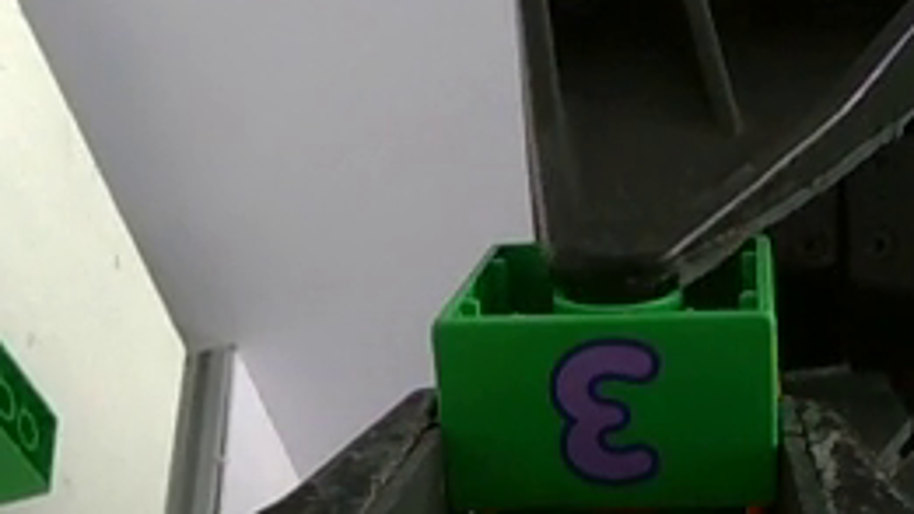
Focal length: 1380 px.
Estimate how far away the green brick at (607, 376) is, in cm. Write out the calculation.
True size ≈ 3.1 cm
Opposite edges: (440, 381), (776, 372)
Apparent size = √((776 − 440)² + (381 − 372)²) = 336 px
Distance = focal length × true size ÷ apparent size = 1380 × 3.1 ÷ 336 = 12.7 cm
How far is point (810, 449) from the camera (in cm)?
12.2
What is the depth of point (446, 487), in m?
0.128
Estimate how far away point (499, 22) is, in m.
0.718
